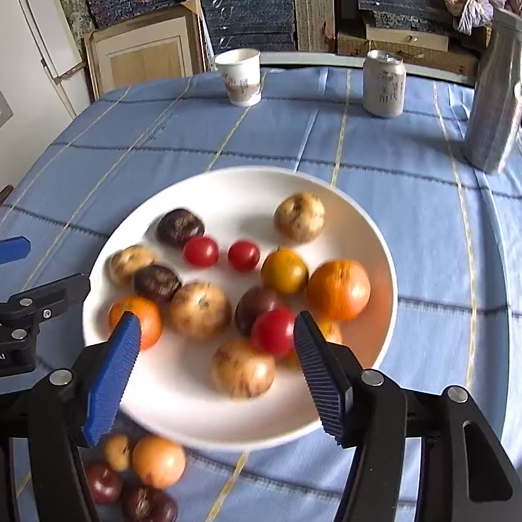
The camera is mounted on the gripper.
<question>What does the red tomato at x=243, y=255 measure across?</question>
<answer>About 2.7 centimeters</answer>
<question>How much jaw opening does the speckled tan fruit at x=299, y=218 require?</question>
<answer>About 4.4 centimeters</answer>
